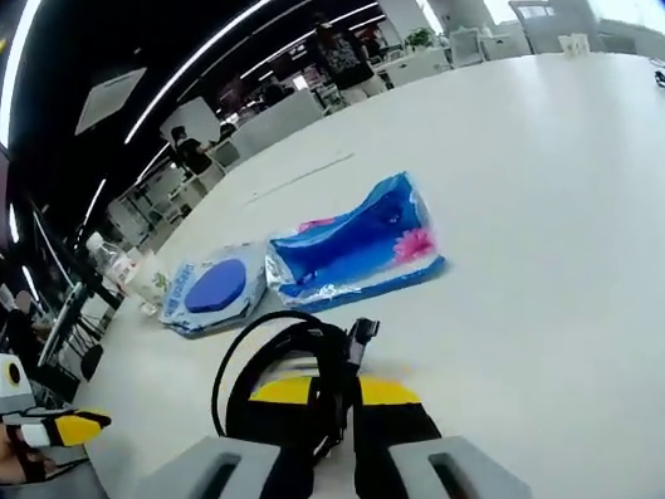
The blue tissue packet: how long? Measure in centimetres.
13.3
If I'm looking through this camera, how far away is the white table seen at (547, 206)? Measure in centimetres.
14.6
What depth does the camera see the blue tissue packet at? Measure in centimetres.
20.8
